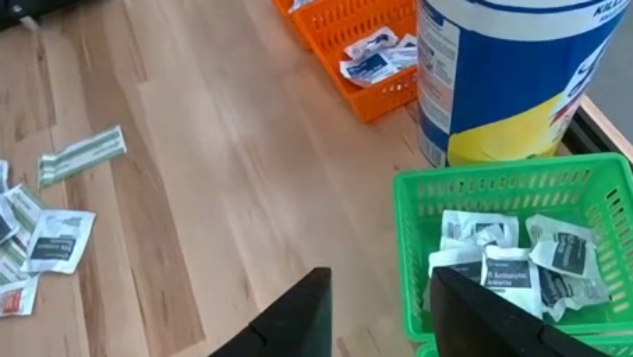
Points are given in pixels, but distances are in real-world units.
Pixel (604, 293) and pixel (368, 163) are 20 cm apart.
The z-distance from the camera to pixel (226, 32) is 49 cm.
Pixel (226, 32) lies at a distance from pixel (169, 194) of about 19 cm.
The scene depth at pixel (368, 163) is 38 cm.
The photo places pixel (27, 296) at a depth of 37 cm.
